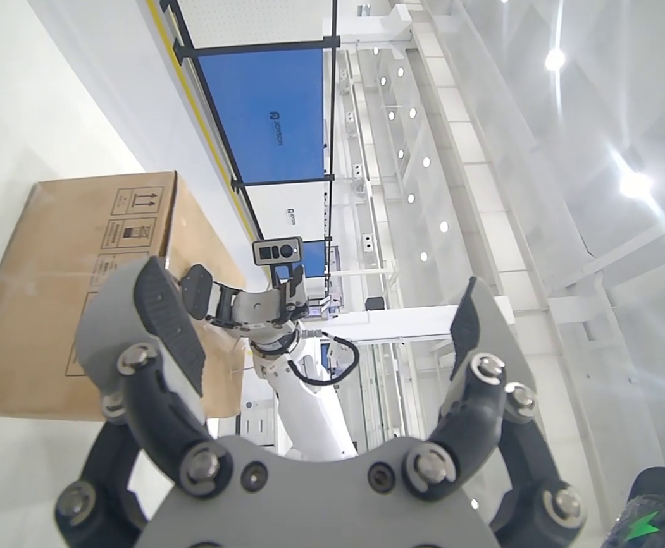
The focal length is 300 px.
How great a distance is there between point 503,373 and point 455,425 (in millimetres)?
19

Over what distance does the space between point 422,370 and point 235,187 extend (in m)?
5.787

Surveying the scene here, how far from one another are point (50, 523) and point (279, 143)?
3.034 m

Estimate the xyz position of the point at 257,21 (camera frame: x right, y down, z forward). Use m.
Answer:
(-0.506, -1.713, 1.911)

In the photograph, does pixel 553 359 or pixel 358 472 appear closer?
pixel 358 472

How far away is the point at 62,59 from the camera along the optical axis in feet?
1.096

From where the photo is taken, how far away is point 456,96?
6.506 m

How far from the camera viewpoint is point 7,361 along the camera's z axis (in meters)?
0.225

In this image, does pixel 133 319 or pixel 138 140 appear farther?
pixel 138 140

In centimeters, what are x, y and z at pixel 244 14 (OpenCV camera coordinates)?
(-58.5, -172.6, 186.2)

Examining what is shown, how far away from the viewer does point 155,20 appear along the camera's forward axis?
67.40 inches

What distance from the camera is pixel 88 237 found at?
273 mm

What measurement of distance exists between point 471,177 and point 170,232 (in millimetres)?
6729

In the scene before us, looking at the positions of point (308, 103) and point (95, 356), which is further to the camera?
point (308, 103)

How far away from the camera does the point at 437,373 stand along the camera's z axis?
695.6 cm

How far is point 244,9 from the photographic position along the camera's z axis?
1837mm

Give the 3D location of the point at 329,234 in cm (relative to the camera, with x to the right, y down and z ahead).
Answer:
(-4.0, -58.0, 438.3)

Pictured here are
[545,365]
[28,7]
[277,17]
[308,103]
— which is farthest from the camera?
[545,365]

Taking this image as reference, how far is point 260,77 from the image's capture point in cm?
227.1

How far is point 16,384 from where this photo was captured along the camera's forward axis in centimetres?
21.8

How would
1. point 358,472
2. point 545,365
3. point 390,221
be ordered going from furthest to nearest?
point 390,221 > point 545,365 > point 358,472

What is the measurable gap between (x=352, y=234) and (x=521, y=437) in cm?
728.9

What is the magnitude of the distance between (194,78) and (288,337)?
9.056 feet
